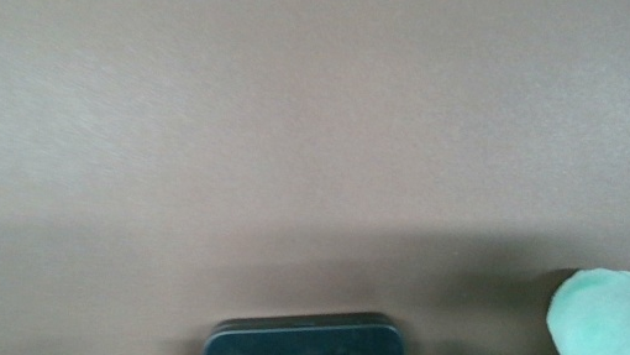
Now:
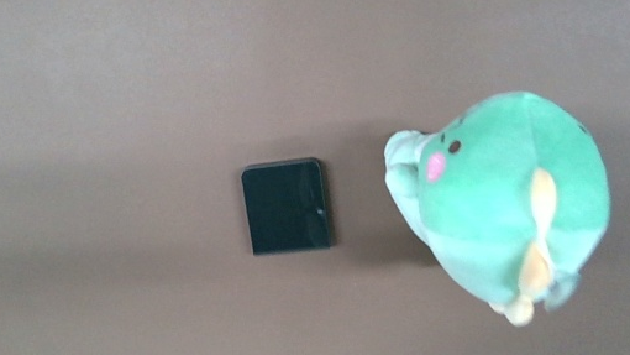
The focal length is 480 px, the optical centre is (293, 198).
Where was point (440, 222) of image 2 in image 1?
out of view
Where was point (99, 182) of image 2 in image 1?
out of view
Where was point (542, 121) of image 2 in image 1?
out of view
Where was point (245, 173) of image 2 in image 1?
[214, 342]
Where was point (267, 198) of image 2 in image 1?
out of view
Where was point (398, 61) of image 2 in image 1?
[587, 116]
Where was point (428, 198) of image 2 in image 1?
out of view
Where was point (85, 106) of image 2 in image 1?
out of view
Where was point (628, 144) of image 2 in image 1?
out of view
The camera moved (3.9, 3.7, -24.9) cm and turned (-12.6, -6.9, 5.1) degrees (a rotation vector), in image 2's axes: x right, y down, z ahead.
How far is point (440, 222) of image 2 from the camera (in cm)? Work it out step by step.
Match in image 1: out of view, so can't triangulate
Depth by eye ≈ 27.6 cm
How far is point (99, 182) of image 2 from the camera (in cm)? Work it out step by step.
Match in image 1: out of view, so can't triangulate
Depth by eye ≈ 45.4 cm
